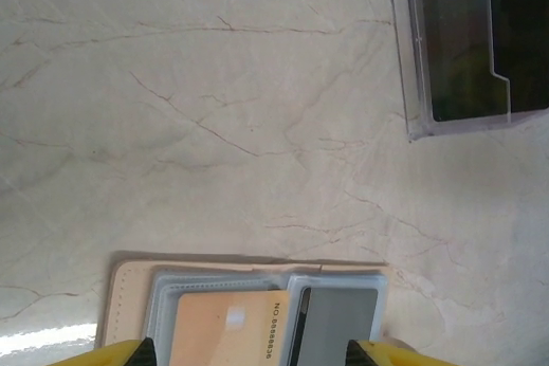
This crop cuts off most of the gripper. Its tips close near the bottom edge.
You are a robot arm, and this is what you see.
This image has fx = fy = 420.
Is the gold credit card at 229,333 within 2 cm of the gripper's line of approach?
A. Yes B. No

B

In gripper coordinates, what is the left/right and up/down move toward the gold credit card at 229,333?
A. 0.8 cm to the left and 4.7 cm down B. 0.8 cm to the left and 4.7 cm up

A

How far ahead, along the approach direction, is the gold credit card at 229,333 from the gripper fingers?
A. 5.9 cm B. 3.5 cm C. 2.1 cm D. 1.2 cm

A

